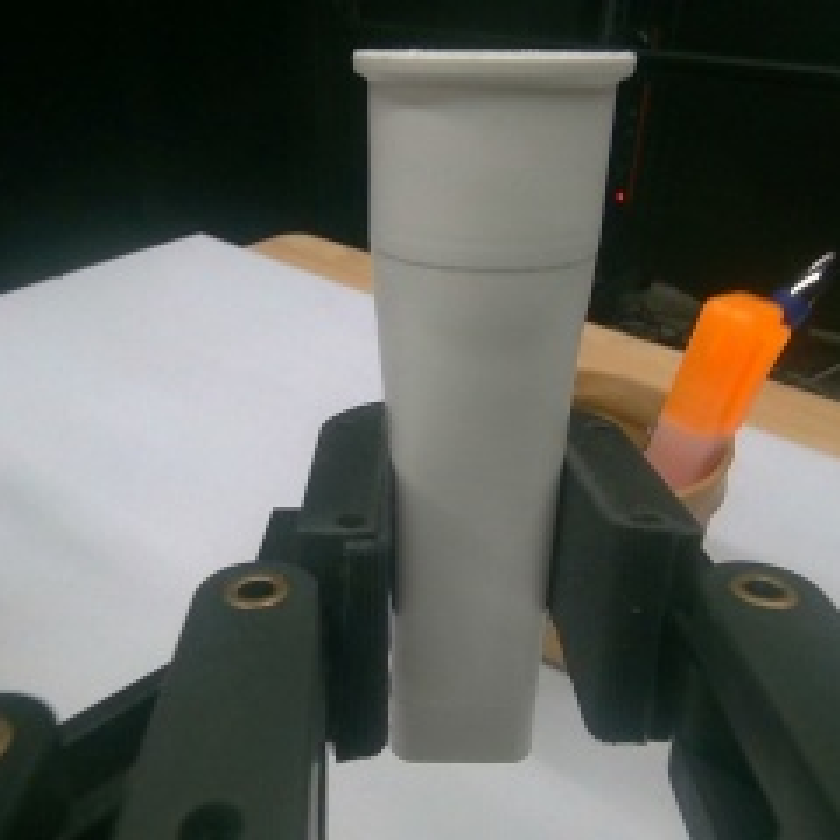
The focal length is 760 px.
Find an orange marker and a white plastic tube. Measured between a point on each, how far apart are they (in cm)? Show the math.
Orange marker: pixel (736, 341), depth: about 19.6 cm
White plastic tube: pixel (491, 120), depth: about 6.5 cm
Gap across the image: about 8.2 cm
Depth gap = 19.6 - 6.5 = 13.1 cm
Distance = sqrt(gap across the image^2 + depth gap^2) = sqrt(8.2^2 + 13.1^2) = 15.5 cm
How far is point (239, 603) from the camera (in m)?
0.064
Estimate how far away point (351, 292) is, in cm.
51.7
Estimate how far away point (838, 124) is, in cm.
148.7
